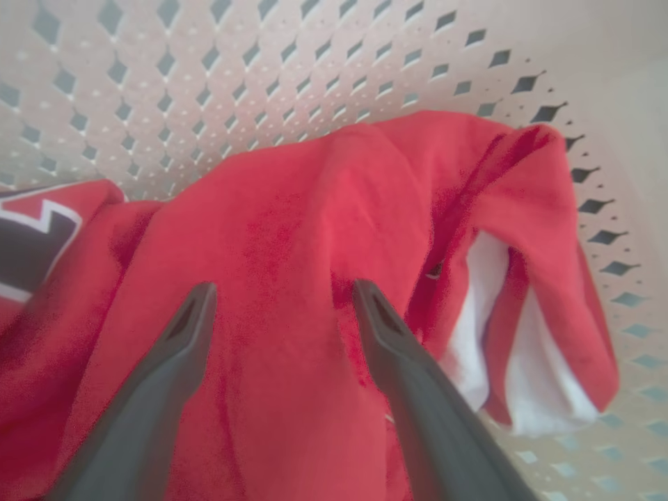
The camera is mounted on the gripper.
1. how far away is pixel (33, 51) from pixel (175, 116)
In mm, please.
50 millimetres
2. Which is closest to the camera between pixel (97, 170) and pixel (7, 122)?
Pixel (7, 122)
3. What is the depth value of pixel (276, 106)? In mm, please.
138 millimetres
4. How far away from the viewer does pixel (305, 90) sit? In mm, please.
133 millimetres
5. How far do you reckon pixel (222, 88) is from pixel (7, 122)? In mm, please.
68 millimetres
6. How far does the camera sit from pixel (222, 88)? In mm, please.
119 millimetres
